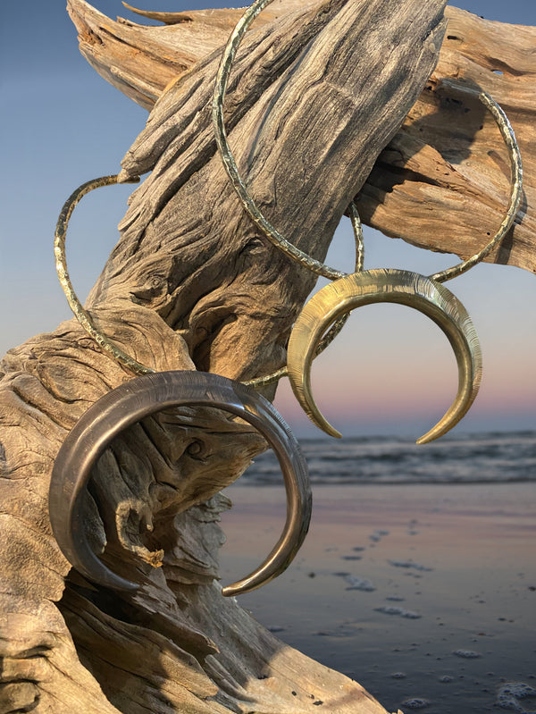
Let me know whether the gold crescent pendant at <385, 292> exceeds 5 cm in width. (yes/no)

yes

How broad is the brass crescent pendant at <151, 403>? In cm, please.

Somewhere near 10.0 cm.

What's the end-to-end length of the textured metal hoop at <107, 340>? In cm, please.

I make the textured metal hoop at <107, 340> about 13.1 cm.

